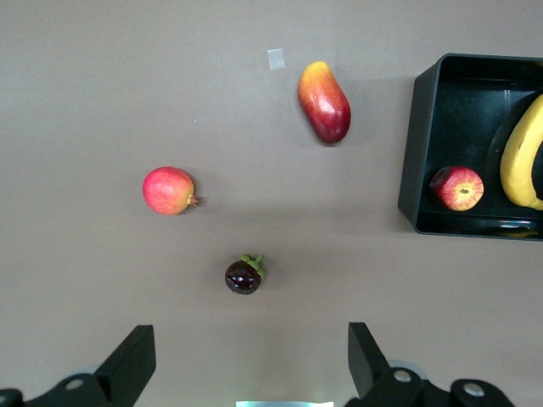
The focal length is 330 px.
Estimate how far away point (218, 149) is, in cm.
54.5
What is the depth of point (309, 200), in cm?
56.2
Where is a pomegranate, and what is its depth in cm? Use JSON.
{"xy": [170, 190], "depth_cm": 49.8}
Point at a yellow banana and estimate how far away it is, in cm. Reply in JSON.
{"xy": [522, 153], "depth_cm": 50.0}
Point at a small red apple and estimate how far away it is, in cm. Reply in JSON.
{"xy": [456, 187], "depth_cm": 48.7}
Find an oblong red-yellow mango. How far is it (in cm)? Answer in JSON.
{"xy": [324, 102], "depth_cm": 47.4}
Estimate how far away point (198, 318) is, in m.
0.623
